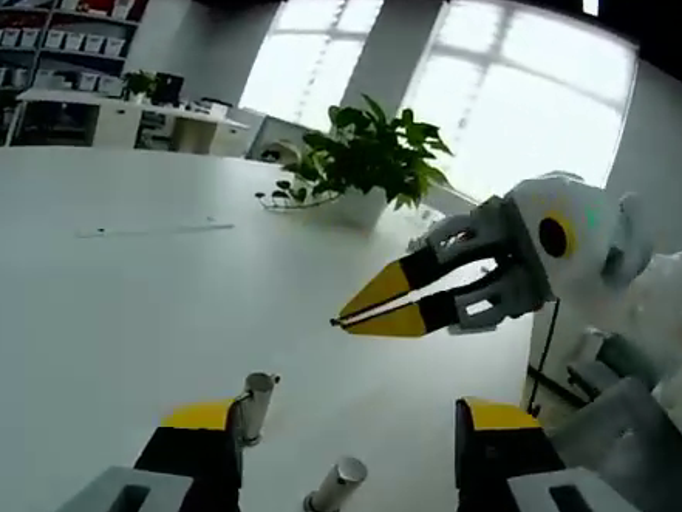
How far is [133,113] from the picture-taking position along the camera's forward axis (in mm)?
2190

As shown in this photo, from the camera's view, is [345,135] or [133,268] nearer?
[133,268]

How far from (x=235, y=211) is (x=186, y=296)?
36.2 centimetres

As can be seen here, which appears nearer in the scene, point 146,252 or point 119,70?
point 146,252

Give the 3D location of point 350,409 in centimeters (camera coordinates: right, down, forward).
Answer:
(0.9, 15.1, 29.8)

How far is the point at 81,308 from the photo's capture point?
10.18 inches

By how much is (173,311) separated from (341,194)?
0.565 m

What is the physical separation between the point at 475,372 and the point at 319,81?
11.329ft

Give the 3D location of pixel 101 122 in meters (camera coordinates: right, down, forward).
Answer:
(-1.970, -1.099, 1.994)

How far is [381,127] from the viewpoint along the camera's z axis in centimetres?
86.0

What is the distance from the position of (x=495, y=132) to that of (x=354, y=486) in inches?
102.21

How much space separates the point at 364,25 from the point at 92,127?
2843 mm

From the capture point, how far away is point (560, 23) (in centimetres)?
171.7

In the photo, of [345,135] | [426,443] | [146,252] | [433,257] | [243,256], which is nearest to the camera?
[433,257]

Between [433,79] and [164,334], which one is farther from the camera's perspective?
[433,79]

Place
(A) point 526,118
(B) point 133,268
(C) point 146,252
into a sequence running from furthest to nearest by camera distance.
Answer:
(A) point 526,118 → (C) point 146,252 → (B) point 133,268

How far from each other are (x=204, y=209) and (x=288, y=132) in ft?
5.488

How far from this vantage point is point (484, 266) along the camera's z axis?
1.091 m

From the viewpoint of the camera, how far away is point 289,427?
0.252 metres

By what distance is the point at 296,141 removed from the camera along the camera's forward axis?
214.8cm

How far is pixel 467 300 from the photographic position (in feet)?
0.647

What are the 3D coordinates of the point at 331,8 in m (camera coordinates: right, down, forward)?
(-0.114, -2.905, 3.042)

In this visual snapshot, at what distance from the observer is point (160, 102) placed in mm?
2869
